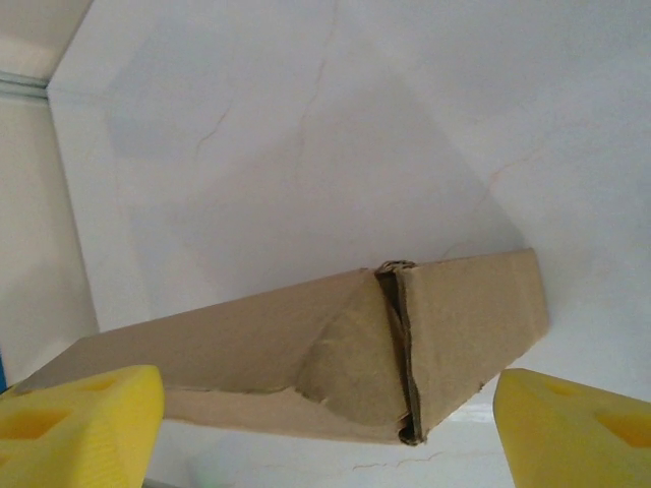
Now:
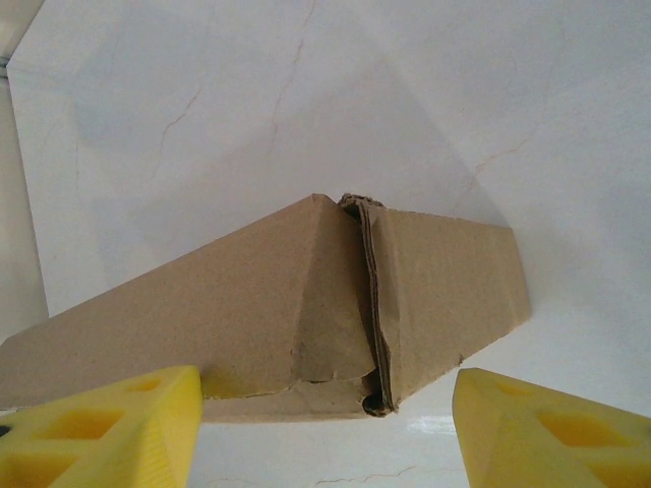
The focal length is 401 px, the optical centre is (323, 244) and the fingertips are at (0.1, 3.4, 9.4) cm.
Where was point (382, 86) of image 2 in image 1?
[399, 102]
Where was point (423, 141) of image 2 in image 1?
[438, 152]
